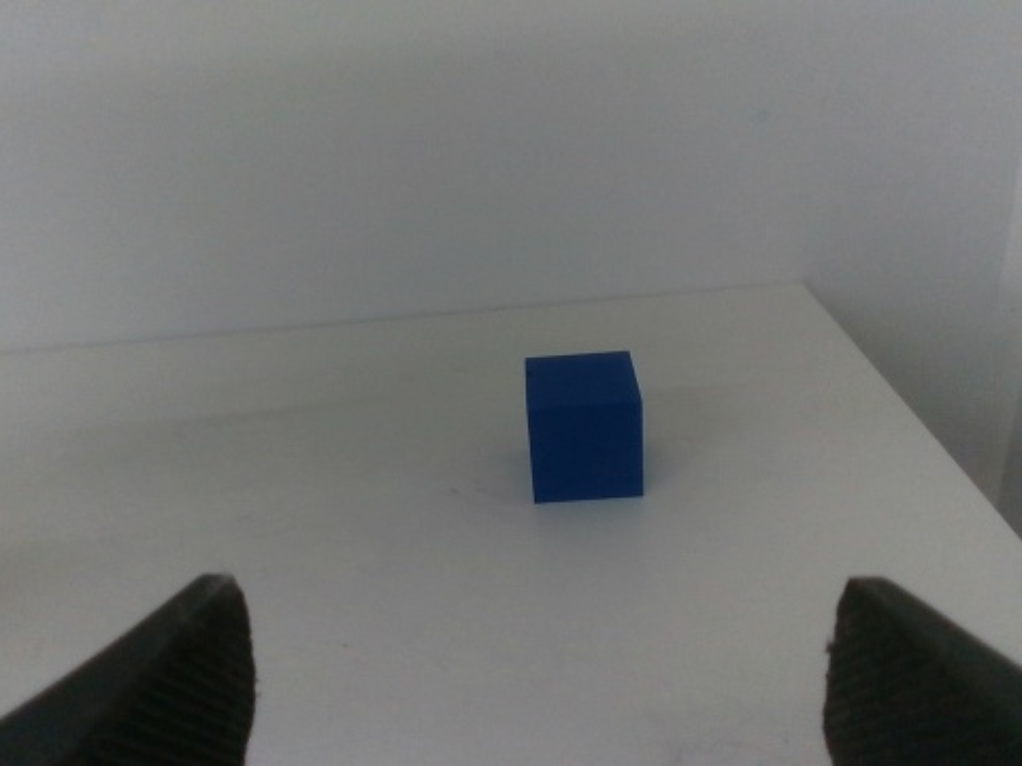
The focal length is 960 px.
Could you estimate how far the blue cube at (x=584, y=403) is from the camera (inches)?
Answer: 16.8 inches.
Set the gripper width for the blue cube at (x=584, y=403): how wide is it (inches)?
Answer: 2.0 inches.
